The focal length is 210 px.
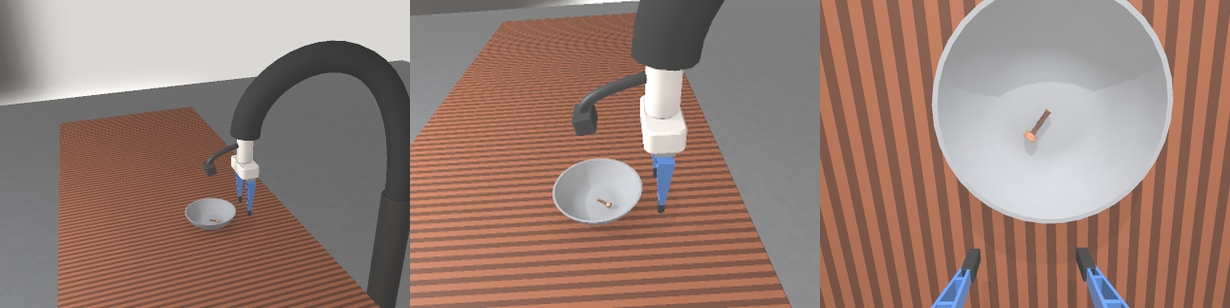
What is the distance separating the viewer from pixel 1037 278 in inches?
7.18

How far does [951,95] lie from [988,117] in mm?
31

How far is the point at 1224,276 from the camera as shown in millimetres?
182

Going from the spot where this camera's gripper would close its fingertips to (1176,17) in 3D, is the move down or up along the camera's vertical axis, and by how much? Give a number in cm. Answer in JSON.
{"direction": "up", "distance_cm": 16.1}

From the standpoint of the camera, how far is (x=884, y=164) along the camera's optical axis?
0.16 metres

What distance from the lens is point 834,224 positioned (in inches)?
6.80

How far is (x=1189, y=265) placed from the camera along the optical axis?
0.18 metres

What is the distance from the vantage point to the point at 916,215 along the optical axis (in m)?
0.17

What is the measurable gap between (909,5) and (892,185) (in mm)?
132

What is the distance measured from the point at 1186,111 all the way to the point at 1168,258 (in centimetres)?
12.4

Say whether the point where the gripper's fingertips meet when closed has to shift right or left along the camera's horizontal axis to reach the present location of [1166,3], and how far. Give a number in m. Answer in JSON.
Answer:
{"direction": "right", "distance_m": 0.095}

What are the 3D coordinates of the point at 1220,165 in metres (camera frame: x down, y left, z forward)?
(0.009, -0.154, 0.163)

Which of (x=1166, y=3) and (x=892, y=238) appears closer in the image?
(x=1166, y=3)

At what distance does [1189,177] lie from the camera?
16.5 centimetres

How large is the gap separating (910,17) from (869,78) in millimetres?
52

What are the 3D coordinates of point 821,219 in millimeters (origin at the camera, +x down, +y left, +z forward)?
(55, 168, 172)

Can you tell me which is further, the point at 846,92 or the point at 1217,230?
the point at 1217,230

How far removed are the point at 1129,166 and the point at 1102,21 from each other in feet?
0.29

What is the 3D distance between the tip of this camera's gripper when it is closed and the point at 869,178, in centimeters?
13.7

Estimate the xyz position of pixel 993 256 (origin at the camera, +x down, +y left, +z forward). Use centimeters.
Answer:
(8.8, 2.7, 17.8)

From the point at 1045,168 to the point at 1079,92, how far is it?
6.0cm

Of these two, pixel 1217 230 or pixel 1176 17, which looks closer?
pixel 1176 17

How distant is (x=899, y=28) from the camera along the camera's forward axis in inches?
5.70

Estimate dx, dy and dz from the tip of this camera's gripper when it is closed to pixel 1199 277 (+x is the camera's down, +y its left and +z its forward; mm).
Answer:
(42, -151, 44)

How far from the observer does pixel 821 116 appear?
156mm
